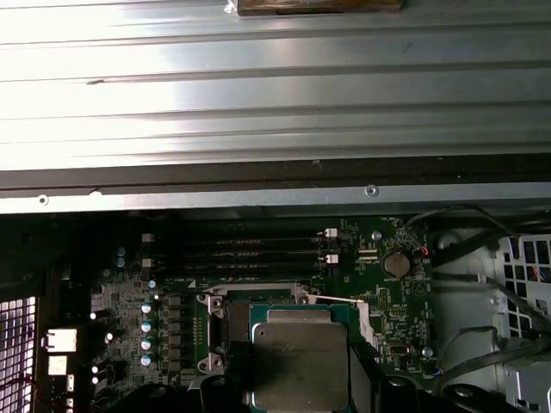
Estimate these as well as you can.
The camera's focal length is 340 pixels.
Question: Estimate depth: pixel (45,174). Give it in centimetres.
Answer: roughly 14.3 cm

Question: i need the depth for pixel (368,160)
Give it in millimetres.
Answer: roughly 139 mm

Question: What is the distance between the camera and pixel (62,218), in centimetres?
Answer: roughly 23.6 cm

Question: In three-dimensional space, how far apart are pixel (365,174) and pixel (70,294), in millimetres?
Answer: roughly 266 mm

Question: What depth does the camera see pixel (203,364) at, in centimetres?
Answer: roughly 27.5 cm

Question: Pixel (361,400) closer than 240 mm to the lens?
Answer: yes

